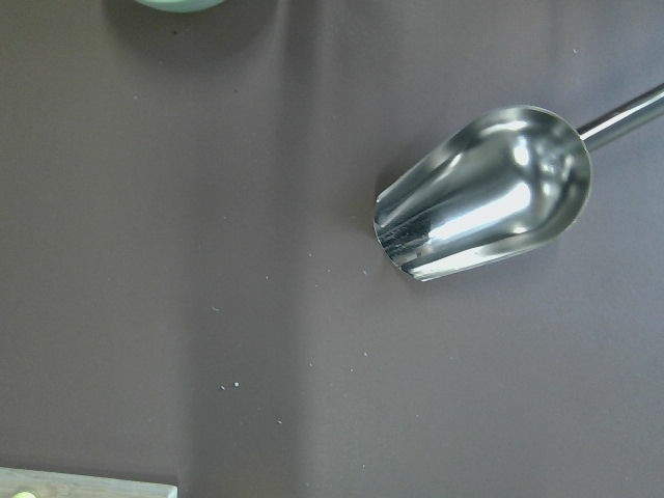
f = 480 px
How far apart, point to point, are the metal scoop at (482, 191) and pixel (282, 324)?
Answer:
Around 17.7 cm.
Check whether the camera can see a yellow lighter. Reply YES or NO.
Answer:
NO
